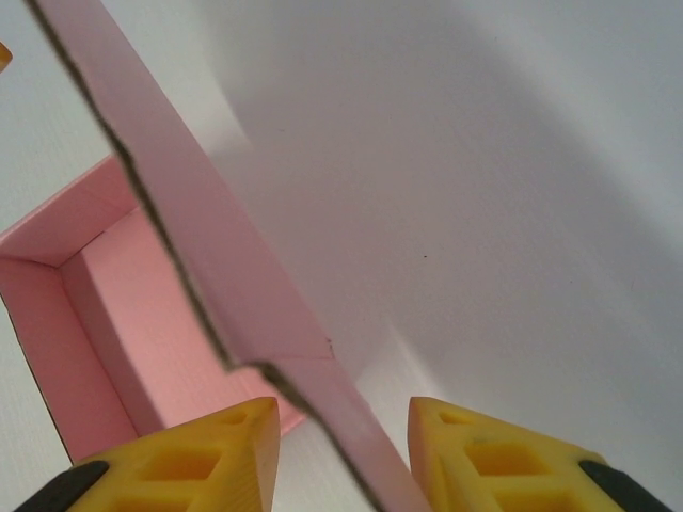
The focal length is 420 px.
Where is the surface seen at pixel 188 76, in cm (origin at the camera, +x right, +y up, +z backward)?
(-9.5, 10.9, -25.2)

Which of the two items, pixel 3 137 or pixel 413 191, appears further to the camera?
pixel 3 137

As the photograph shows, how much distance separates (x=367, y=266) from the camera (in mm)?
209

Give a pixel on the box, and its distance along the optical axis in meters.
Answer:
[107,309], 0.223 meters

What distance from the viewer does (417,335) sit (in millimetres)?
197

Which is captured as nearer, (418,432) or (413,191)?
(418,432)

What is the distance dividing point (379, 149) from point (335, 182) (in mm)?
29

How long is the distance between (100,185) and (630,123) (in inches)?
10.53

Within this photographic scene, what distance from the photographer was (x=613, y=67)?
0.215 metres

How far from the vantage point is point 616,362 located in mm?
182

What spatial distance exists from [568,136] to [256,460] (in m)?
0.212

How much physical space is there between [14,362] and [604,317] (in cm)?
30.1

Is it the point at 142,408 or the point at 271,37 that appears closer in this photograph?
the point at 142,408

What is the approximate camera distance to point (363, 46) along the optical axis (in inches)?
9.42

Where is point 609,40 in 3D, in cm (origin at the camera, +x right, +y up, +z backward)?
(14.1, 11.4, -21.8)

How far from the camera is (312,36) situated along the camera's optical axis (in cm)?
24.6

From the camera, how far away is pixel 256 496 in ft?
0.235

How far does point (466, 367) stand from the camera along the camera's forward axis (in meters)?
0.191
